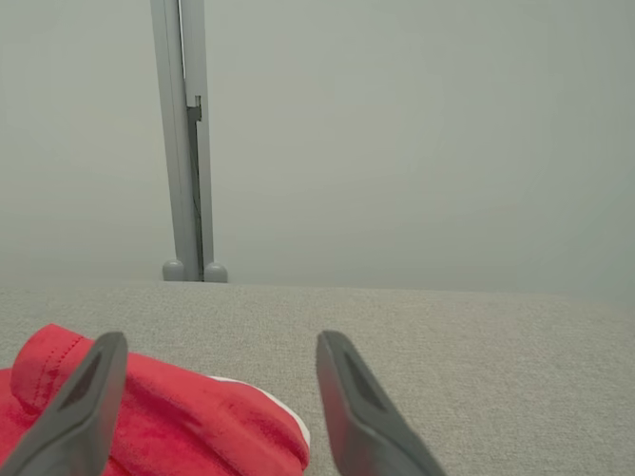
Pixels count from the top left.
Query: quick q: the spot at column 130, row 276 under 0.4 meters from the cam?
Result: no
Query: Under 0.3 meters from the camera, the spot at column 489, row 77?
Result: no
Query: Identify the one closer to the camera: the spot at column 158, row 446 or the spot at column 368, row 88.
Result: the spot at column 158, row 446
Query: Distance of the spot at column 85, row 193 from the lens? In meters, please.
Result: 0.736 meters
Query: Give the depth of the spot at column 360, row 110 relative to the camera. In meters, please.
Result: 0.712 meters
Query: If I'm looking through this camera, how far away is the spot at column 20, row 182? In meters, please.
Result: 0.720 meters
